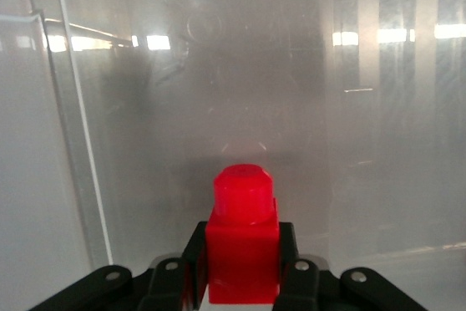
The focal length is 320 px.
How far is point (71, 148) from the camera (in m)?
0.17
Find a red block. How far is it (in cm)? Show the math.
Pixel: (242, 231)
Edges: (242, 164), (242, 303)
Size in pixels = 303 - 164 = 139 px
Physical size ≈ 6.1 cm
Depth = focal length * physical size / size in pixels = 320 * 6.1 / 139 = 14.0 cm
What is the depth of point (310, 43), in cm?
15.6
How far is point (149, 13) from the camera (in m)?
0.15
